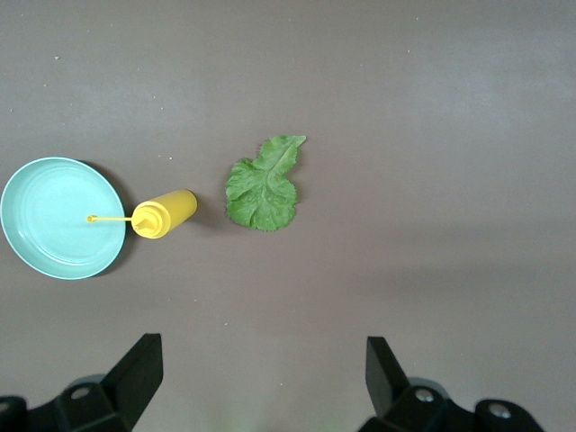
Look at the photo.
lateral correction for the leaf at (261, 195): Left by 0.031 meters.
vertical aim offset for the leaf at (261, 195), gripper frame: Up by 0.049 meters.
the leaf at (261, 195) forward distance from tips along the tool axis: 0.399 meters.
